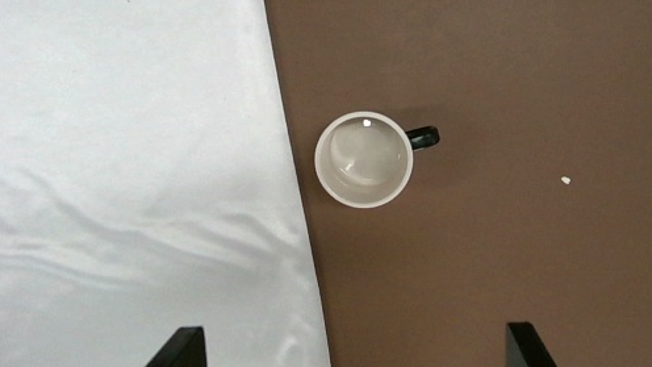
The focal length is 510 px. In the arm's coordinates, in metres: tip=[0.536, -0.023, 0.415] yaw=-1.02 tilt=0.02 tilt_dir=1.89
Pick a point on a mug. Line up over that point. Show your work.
Mug: at (363, 151)
Where the gripper would land: (386, 159)
Offset right in the picture ≈ -0.025 m
Offset up in the picture ≈ 0.008 m
Picture right, in the arm's axes = (cos(yaw), sin(yaw)) = (cos(-1.02), sin(-1.02)) = (0.523, -0.852)
Picture up, in the arm's axes = (-sin(yaw), cos(yaw)) = (0.852, 0.523)
Move = offset right * picture right + offset up * picture up = -0.025 * (0.523, -0.852) + 0.008 * (0.852, 0.523) = (-0.006, 0.025) m
Target = tip + move = (0.536, -0.023) + (-0.006, 0.025) = (0.530, 0.002) m
Length of the move = sqrt((-0.006)^2 + 0.025^2) = 0.026 m
Lined up already (within 0.02 m)? 0.026 >= 0.02, so no
